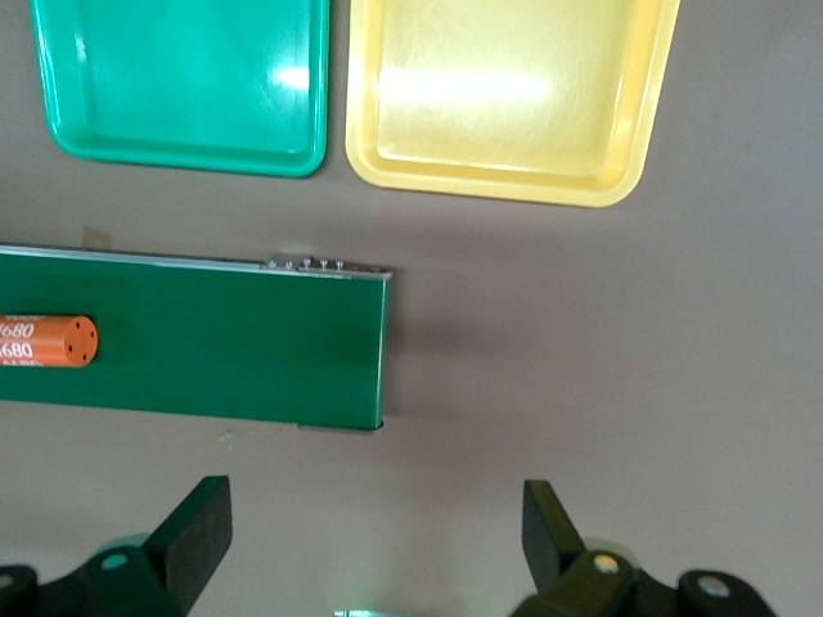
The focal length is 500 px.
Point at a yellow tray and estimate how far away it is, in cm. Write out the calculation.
Position in the image: (509, 99)
Opposite edges: (349, 93), (656, 104)
Apparent span = √((656 - 349)² + (104 - 93)²) = 307 px
True span ≈ 26.5 cm
Depth = focal length · true span / apparent span = 500 · 26.5 / 307 = 43.2 cm
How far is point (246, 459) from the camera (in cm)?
58.0
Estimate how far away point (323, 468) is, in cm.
57.9
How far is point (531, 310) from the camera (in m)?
0.511
